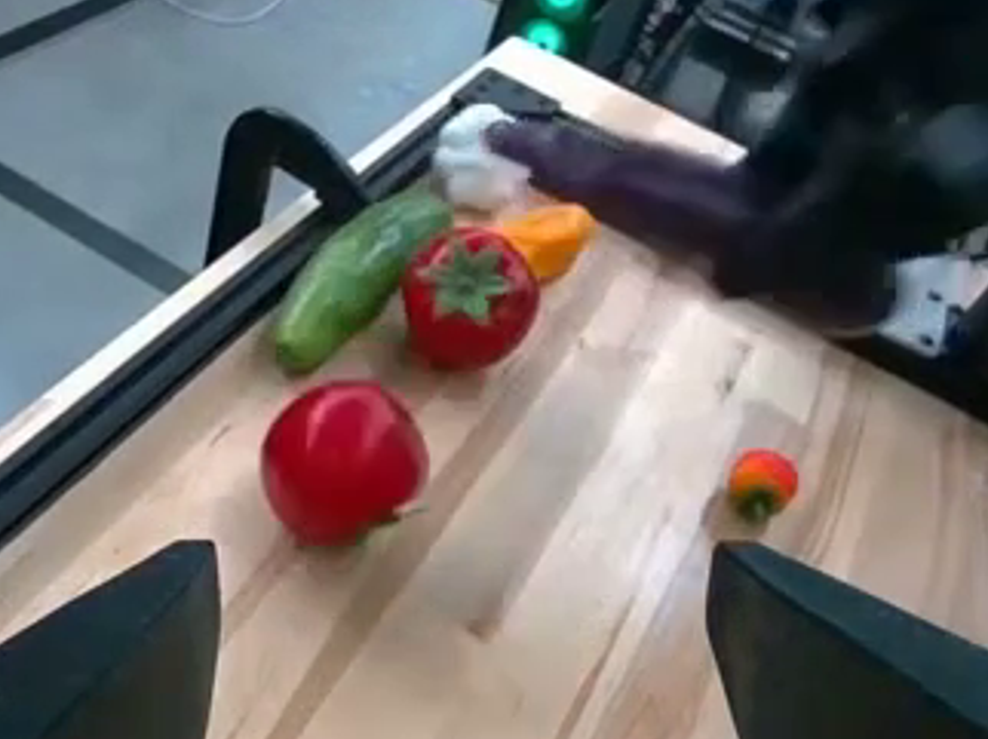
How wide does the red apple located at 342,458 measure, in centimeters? Around 6.8cm, I'd say.
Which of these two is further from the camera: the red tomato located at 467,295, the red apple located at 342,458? I'd go with the red tomato.
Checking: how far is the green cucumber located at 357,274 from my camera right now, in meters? Roughly 0.504m from the viewpoint.
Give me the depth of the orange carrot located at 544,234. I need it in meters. Estimated at 0.573m.
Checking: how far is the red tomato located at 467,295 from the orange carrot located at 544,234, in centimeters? Around 11.4cm, point to point.
